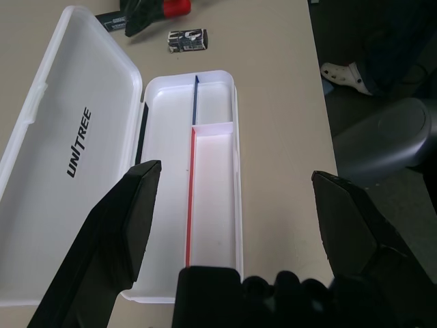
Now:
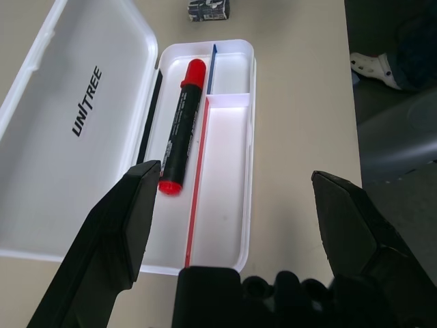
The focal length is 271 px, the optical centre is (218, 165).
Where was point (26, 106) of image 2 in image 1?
[24, 157]
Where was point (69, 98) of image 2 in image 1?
[62, 141]
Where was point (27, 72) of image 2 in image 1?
[23, 125]
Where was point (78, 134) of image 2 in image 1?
[72, 175]
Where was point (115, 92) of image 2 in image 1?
[105, 130]
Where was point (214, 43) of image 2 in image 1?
[196, 74]
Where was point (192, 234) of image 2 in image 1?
[189, 261]
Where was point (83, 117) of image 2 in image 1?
[76, 158]
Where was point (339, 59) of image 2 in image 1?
[312, 84]
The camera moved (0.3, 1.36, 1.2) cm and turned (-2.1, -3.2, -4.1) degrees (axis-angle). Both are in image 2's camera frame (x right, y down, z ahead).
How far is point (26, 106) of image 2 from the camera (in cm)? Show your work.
Same point in image 1: (24, 157)
Lens distortion: small
Without the rotation = (24, 157) rotated by (2.1, 3.2, 4.1) degrees = (47, 135)
Shift in y = 135 - 106 = 29 px
Pixels from centre = 135 - 165 = -30 px
Depth = (focal length · move down - pixels from centre · move ahead) / shift = (271 · 1.36 - (-30) · 1.2) / 29 = (368.56 - (-36)) / 29 = 404.56 / 29 = 14.0 cm
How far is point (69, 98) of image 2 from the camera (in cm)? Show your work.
Same point in image 1: (62, 141)
Lens distortion: small
Without the rotation = (62, 141) rotated by (2.1, 3.2, 4.1) degrees = (83, 122)
Shift in y = 122 - 98 = 24 px
Pixels from centre = 122 - 165 = -43 px
Depth = (focal length · move down - pixels from centre · move ahead) / shift = (271 · 1.36 - (-43) · 1.2) / 24 = (368.56 - (-51.6)) / 24 = 420.16 / 24 = 17.5 cm
